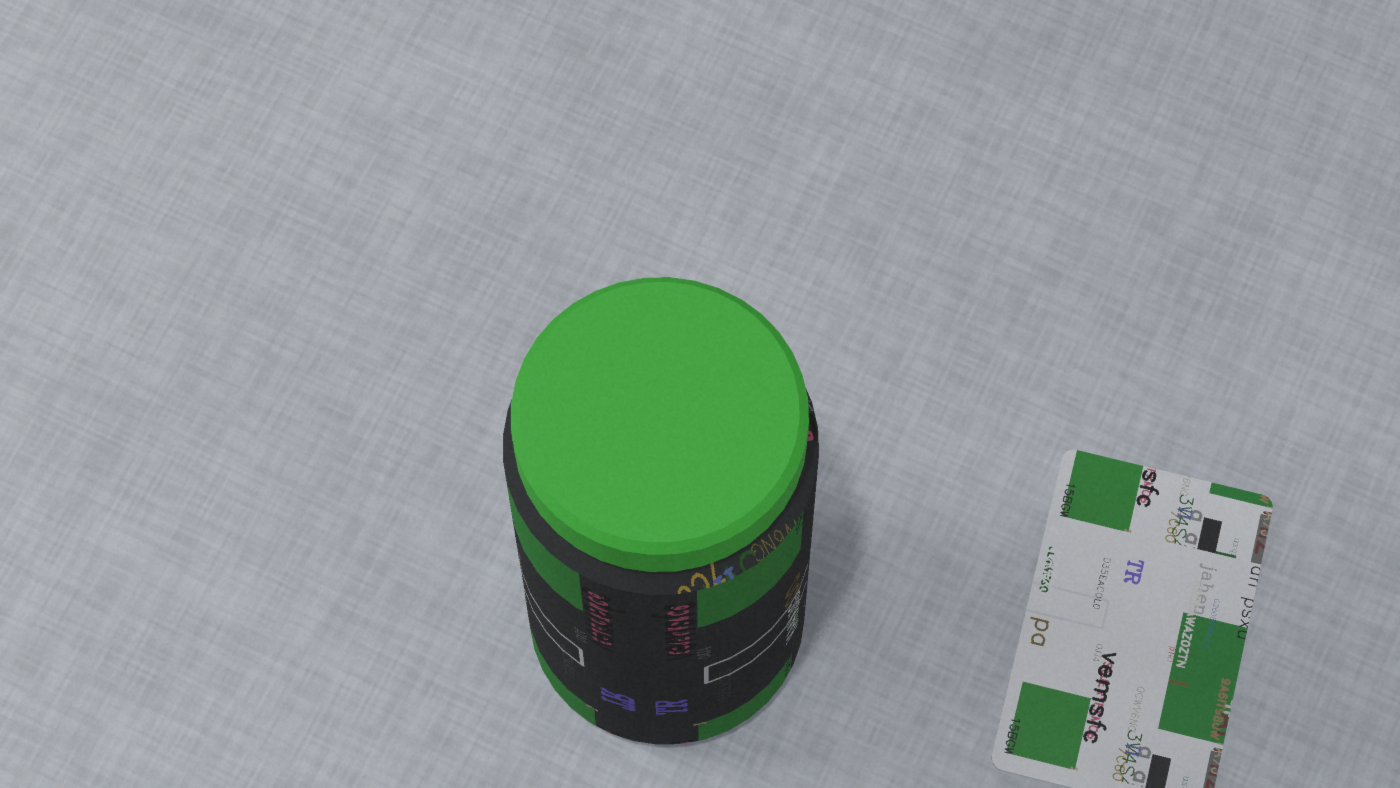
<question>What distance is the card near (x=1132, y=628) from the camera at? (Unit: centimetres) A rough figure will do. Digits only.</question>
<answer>82</answer>
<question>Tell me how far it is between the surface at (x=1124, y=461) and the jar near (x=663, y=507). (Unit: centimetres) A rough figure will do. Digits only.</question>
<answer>19</answer>
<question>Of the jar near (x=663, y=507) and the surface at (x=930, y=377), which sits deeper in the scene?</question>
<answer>surface at (x=930, y=377)</answer>
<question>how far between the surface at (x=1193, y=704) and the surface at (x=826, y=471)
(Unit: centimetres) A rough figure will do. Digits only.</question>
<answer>11</answer>
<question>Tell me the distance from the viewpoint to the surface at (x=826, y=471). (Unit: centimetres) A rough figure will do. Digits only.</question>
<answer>84</answer>
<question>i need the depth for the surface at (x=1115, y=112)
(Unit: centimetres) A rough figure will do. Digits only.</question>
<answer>87</answer>
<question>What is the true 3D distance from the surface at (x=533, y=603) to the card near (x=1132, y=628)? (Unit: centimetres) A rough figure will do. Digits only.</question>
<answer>16</answer>
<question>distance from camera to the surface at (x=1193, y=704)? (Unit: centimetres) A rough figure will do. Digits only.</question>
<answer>81</answer>
